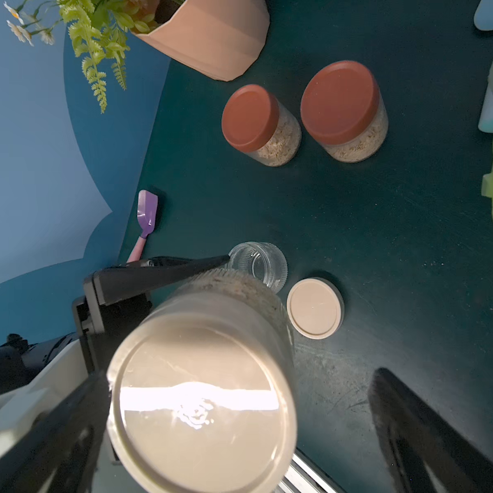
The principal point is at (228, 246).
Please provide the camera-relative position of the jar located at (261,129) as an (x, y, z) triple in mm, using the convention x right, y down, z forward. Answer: 36, -122, 356
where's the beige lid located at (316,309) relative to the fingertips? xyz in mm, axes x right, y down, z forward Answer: 118, 53, 298
